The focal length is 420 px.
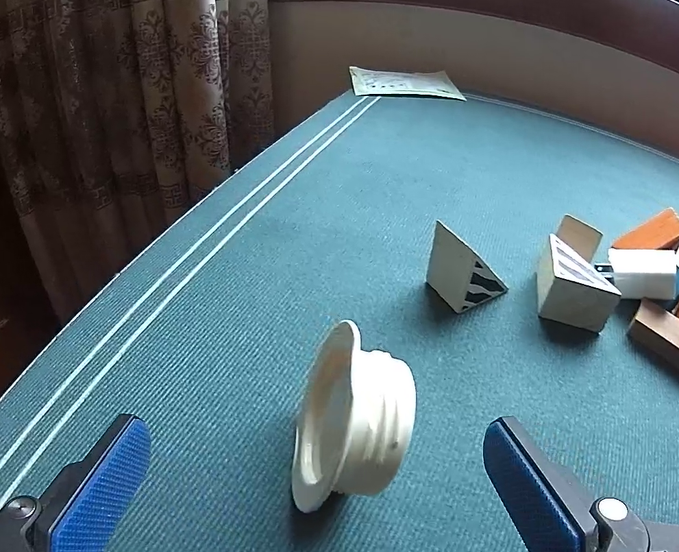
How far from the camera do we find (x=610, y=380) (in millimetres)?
181

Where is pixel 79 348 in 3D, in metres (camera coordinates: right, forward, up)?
(-0.135, 0.187, -0.037)

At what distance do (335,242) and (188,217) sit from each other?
0.347ft

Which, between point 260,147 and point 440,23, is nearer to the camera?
point 440,23

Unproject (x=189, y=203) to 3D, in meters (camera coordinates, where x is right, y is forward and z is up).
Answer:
(-0.284, 0.760, 0.141)

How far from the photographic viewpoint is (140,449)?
0.335ft

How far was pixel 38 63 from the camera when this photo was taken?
0.567 meters

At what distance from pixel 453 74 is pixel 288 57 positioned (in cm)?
29.0

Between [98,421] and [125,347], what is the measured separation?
1.75 inches

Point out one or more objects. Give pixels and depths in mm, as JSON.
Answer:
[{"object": "white threaded plastic fitting", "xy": [356, 416], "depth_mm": 114}, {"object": "curtain", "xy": [123, 39], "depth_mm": 596}, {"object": "paper sheet", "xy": [408, 84], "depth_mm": 529}, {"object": "zebra-striped wedge", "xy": [459, 272], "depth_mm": 205}]

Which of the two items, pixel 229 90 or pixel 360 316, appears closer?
pixel 360 316

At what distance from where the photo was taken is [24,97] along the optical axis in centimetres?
58.9

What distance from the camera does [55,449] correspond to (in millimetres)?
144

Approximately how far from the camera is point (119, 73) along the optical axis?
0.623 metres

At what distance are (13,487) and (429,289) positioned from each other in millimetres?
234

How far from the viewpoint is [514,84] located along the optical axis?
22.07 inches

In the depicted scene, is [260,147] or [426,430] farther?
[260,147]

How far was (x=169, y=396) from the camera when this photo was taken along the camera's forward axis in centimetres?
17.1
